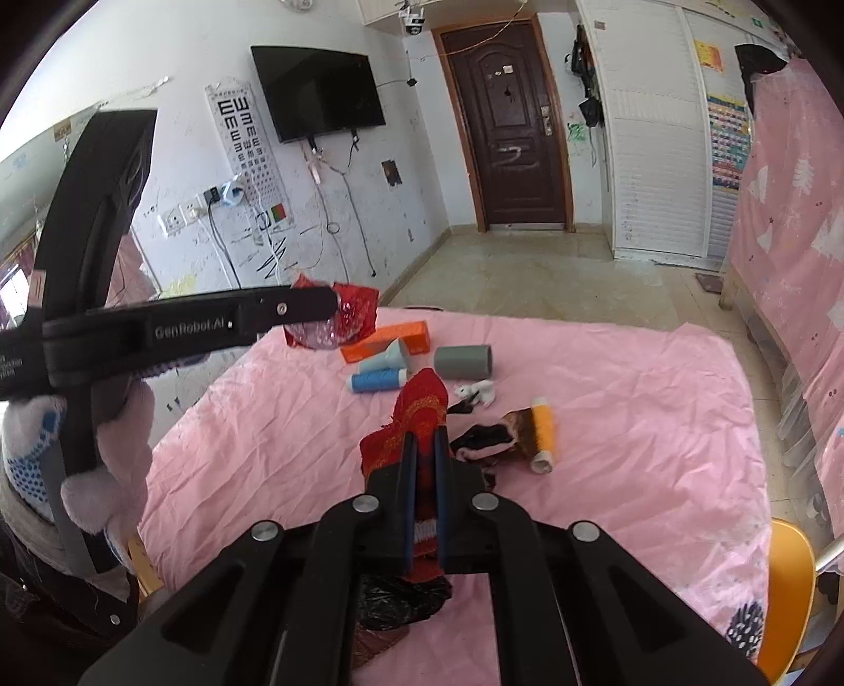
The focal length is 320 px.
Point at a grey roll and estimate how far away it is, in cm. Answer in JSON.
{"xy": [464, 362], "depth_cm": 26.8}
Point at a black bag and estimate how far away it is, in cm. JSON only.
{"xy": [401, 602], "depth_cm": 12.3}
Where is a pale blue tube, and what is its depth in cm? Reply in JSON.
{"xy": [388, 362], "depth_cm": 29.2}
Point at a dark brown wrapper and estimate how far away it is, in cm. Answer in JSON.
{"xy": [526, 430], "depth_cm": 20.3}
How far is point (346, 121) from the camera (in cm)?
140.2
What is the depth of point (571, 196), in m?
2.32
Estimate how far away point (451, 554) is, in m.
0.07
